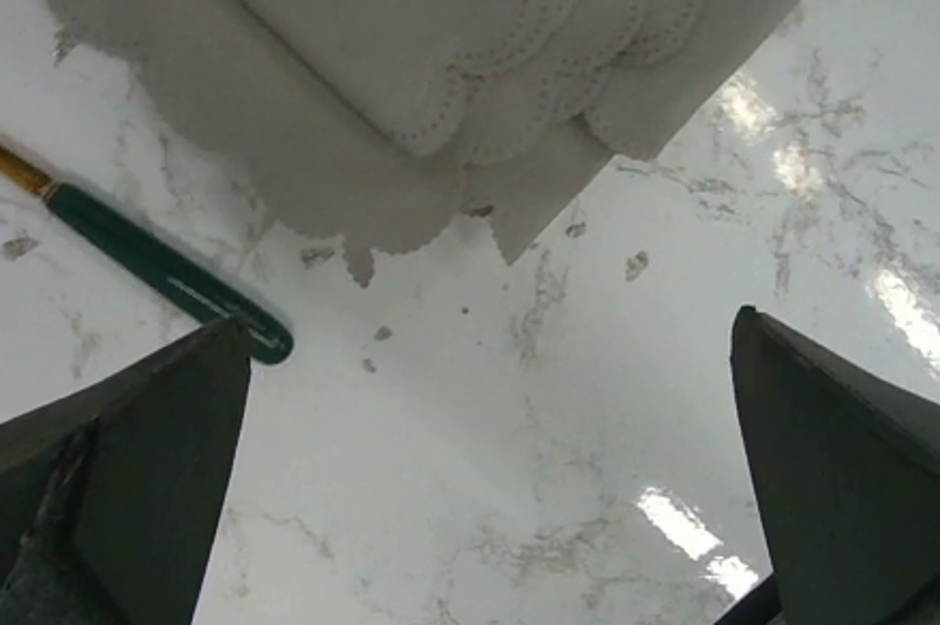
Compute the depth of the handle at column 210, row 300 in camera coordinates.
(1) 2.6 centimetres
(2) 11.8 centimetres
(3) 24.9 centimetres
(4) 5.6 centimetres
=> (3)
Need the left-right offset of the handle at column 210, row 300 wrt the fingertips.
(1) right by 8.3 centimetres
(2) left by 8.3 centimetres
=> (2)
